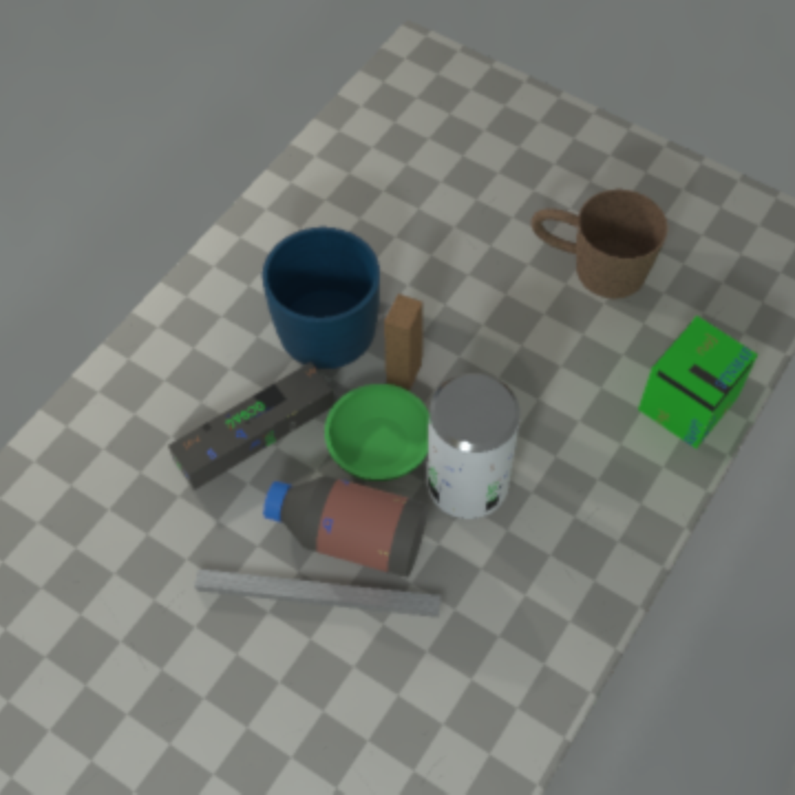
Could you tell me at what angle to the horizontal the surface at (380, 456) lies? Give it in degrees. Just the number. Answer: 3
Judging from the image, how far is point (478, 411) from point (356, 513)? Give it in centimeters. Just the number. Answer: 12
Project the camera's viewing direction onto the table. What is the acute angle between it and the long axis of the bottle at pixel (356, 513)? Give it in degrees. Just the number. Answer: 72
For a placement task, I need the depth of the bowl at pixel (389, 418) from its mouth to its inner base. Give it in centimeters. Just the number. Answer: 2
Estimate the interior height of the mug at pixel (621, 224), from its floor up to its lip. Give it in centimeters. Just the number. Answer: 6
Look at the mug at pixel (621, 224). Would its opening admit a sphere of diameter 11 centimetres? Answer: Nope
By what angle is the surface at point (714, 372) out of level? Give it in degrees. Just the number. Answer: 0
